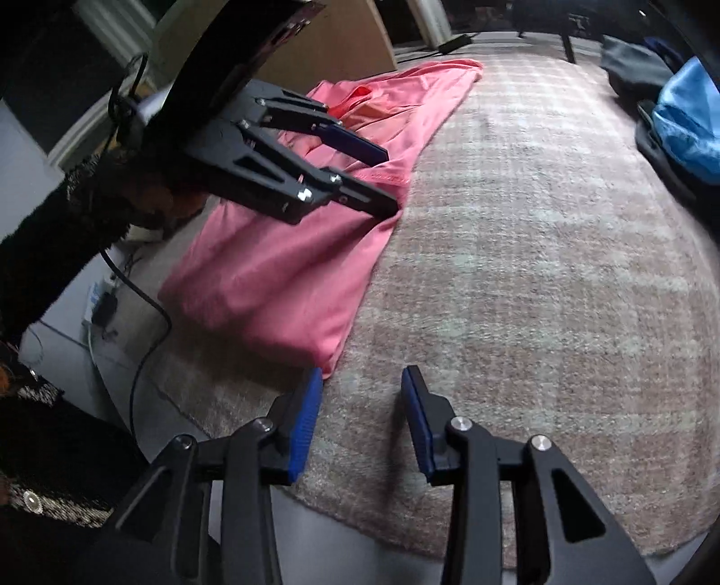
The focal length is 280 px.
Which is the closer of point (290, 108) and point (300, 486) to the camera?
point (300, 486)

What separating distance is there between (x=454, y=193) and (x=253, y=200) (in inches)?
4.67

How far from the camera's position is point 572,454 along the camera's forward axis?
71mm

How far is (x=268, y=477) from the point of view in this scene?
0.063m

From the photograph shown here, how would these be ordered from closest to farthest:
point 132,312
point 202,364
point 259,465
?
point 259,465 < point 202,364 < point 132,312

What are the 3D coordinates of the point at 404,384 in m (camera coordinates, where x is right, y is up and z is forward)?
(0.018, -0.034, 0.106)

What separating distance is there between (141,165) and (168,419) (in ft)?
0.613

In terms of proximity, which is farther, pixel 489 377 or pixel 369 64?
pixel 369 64

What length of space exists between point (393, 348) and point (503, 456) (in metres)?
0.074

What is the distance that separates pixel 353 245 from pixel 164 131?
131 millimetres

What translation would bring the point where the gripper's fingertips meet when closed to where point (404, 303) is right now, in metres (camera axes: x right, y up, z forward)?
(0.021, 0.034, 0.008)

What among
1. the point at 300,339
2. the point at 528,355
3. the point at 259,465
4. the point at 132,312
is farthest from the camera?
the point at 132,312

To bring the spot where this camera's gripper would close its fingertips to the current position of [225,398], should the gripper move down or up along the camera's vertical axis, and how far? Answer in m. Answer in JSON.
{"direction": "down", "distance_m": 0.028}

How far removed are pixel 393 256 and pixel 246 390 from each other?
11.8cm

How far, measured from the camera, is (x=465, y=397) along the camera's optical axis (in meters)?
0.103

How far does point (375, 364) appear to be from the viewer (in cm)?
12.8

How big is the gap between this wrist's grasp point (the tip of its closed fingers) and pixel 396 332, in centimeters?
2.7

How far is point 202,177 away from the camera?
0.106m

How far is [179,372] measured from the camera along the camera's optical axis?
189 millimetres

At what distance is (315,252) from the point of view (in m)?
0.166

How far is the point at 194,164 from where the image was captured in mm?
101

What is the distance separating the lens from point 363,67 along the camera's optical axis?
0.359 m

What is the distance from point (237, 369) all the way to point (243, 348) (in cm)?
1.4

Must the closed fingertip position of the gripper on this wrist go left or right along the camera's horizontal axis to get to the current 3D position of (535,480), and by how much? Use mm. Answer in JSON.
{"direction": "right", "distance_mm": 45}

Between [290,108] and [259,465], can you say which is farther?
[290,108]

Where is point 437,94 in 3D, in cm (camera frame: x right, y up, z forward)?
(8.2, 21.5, 22.5)

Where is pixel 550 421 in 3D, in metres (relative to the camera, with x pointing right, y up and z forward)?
(0.075, -0.048, 0.082)
